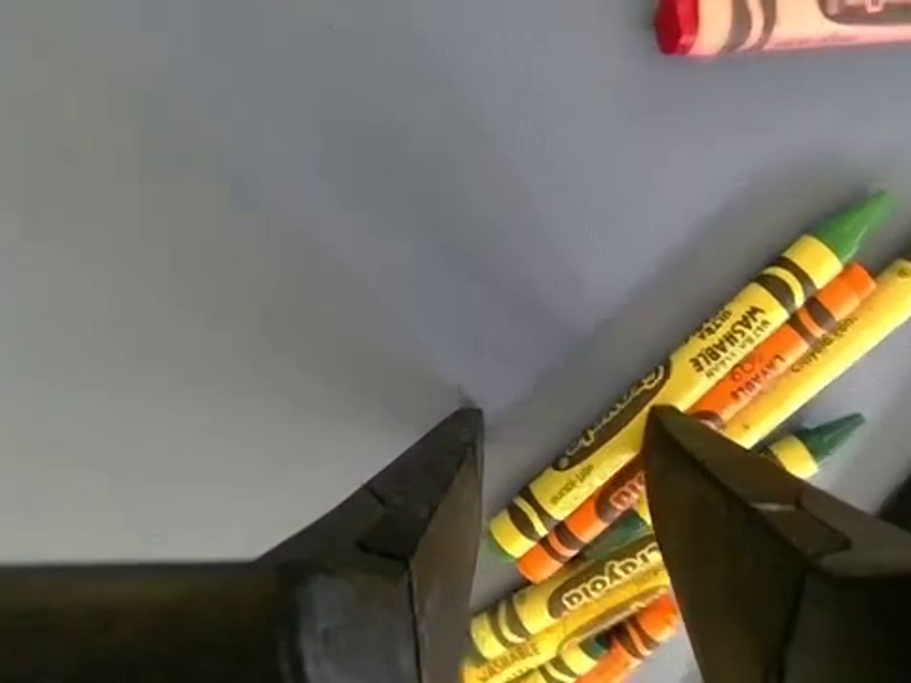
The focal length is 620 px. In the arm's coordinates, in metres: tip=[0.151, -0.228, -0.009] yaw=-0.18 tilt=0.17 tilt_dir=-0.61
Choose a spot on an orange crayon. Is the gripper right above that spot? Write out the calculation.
Orange crayon: at (847, 291)
Going straight down, the gripper lands at: (558, 443)
Error right in the image ≈ 0.046 m
Error up in the image ≈ 0.028 m
Image right, in the arm's axes = (cos(yaw), sin(yaw)) = (cos(-0.18), sin(-0.18)) = (0.984, -0.179)
Image up, in the arm's axes = (-sin(yaw), cos(yaw)) = (0.179, 0.984)
Move = error right × image right + error up × image up = 0.046 × (0.984, -0.179) + 0.028 × (0.179, 0.984) = (0.050, 0.019) m
New position = tip + move = (0.151, -0.228) + (0.050, 0.019) = (0.201, -0.209) m
Distance to move = √(0.050² + 0.019²) = 0.053 m
Lined up (within 0.02 m)? 0.053 ≥ 0.02, so no
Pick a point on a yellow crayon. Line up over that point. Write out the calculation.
Yellow crayon: at (809, 264)
Going straight down, the gripper lands at: (558, 443)
Error right in the image ≈ 0.039 m
Error up in the image ≈ 0.032 m
Image right, in the arm's axes = (cos(yaw), sin(yaw)) = (cos(-0.18), sin(-0.18)) = (0.984, -0.179)
Image up, in the arm's axes = (-sin(yaw), cos(yaw)) = (0.179, 0.984)
Move = error right × image right + error up × image up = 0.039 × (0.984, -0.179) + 0.032 × (0.179, 0.984) = (0.044, 0.025) m
New position = tip + move = (0.151, -0.228) + (0.044, 0.025) = (0.195, -0.203) m
Distance to move = √(0.044² + 0.025²) = 0.051 m
Lined up before moving (within 0.02 m)? 0.051 ≥ 0.02, so no
